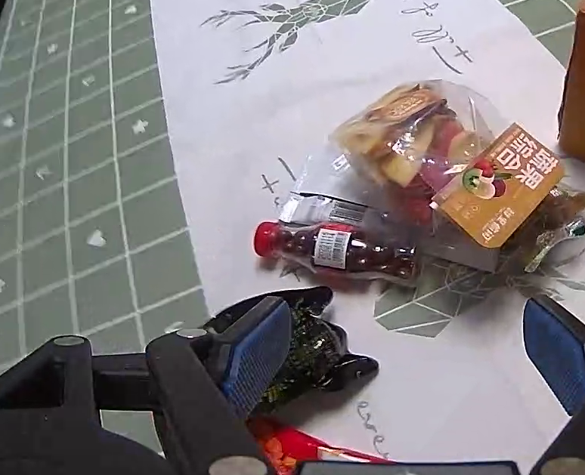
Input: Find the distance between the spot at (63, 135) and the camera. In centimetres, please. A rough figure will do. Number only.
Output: 47
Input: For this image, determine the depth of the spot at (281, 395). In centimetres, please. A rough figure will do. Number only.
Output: 29
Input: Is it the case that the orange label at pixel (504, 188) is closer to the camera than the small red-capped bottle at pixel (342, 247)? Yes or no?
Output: yes
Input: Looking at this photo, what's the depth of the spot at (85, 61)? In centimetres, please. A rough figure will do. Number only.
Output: 52
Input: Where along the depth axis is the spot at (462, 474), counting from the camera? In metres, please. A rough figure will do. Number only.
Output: 0.06
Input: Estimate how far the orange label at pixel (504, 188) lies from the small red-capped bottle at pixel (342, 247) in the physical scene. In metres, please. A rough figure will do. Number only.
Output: 0.09
